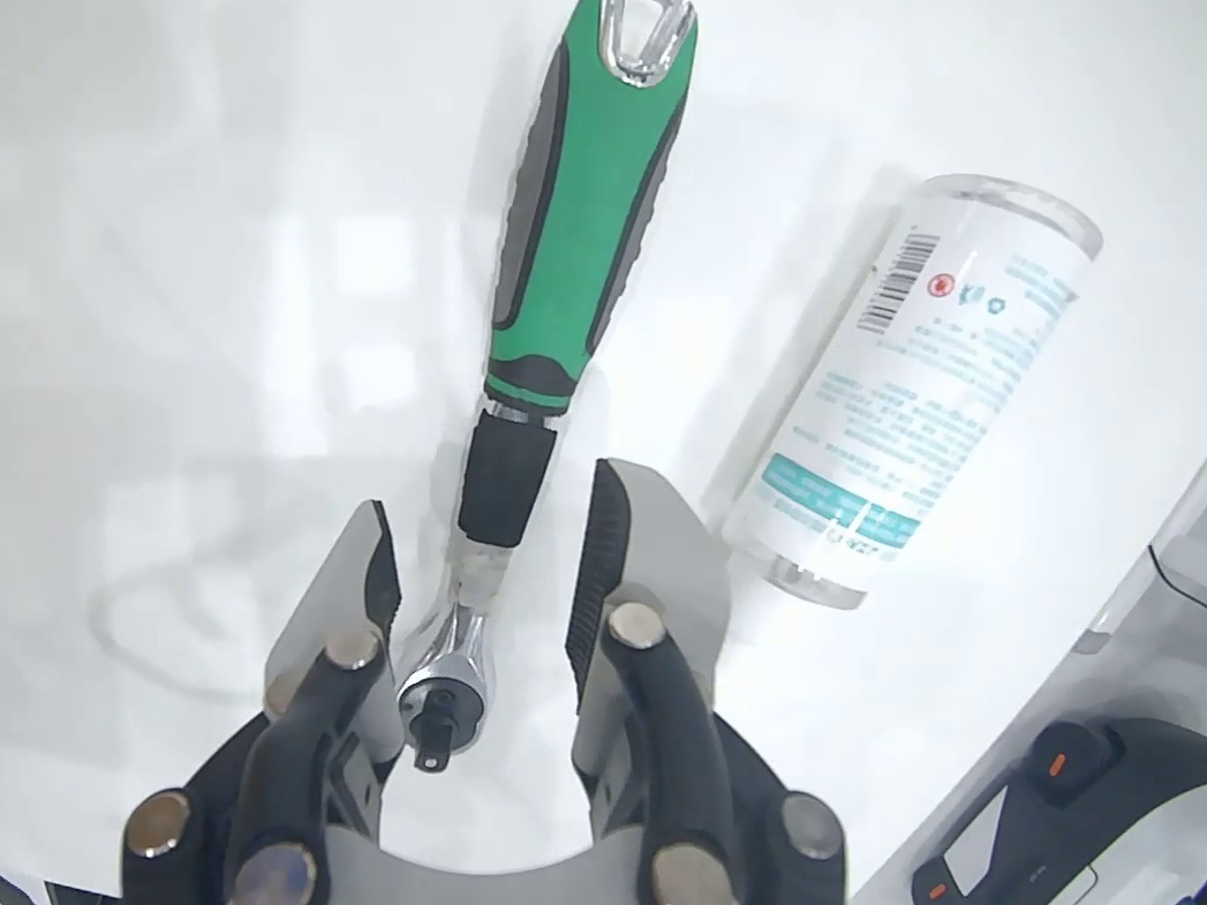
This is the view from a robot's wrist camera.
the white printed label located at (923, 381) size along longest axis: 0.099 metres
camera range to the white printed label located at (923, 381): 0.115 metres
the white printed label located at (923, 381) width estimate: 0.039 metres
